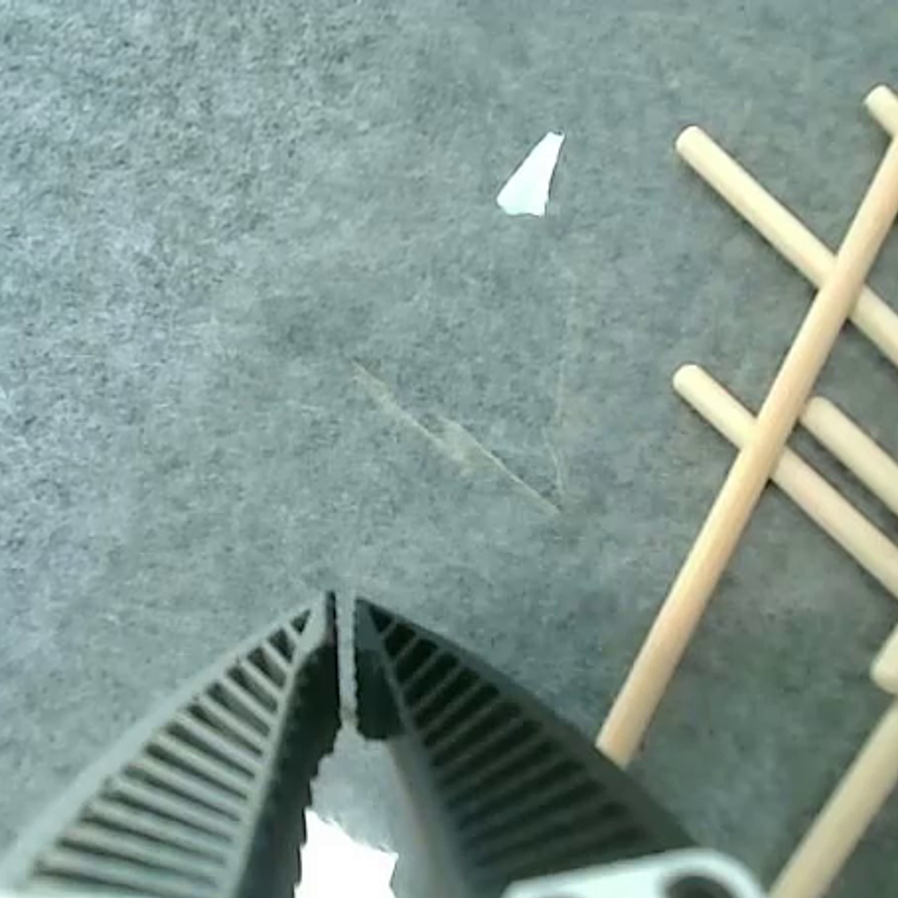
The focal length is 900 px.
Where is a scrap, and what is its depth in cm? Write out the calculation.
Position in the image: (531, 176)
Edges: (518, 215), (536, 142)
Size in pixels = √((536 − 518)² + (215 − 142)²) = 75 px
True size ≈ 1.3 cm
Distance = focal length × true size / size in pixels = 900 × 1.3 / 75 = 15.6 cm
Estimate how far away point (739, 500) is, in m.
0.134
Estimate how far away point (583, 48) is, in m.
0.151
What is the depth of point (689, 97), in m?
0.148
